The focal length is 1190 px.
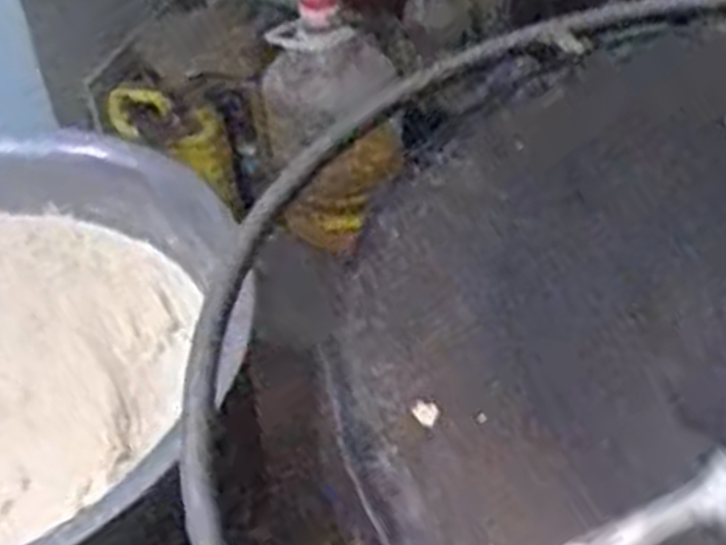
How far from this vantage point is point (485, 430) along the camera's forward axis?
2.016 ft

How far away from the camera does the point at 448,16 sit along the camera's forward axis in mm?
1469

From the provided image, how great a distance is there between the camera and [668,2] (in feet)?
3.122

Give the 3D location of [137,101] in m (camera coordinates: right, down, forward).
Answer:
(-0.290, -0.218, 1.548)

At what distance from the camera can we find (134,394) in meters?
1.012

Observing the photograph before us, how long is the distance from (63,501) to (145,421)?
137 mm

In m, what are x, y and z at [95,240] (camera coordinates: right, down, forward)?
(-0.256, -0.030, 1.140)

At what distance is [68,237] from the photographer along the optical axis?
3.757 ft

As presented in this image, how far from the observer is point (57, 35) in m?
1.829

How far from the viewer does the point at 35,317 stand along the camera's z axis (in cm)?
111.4

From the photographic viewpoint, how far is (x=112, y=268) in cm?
112.1

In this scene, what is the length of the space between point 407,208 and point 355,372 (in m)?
0.144

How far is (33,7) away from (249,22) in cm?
47.8

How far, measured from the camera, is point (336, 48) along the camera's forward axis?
144.2 cm

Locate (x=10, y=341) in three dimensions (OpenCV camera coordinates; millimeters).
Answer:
(-330, 65, 1106)
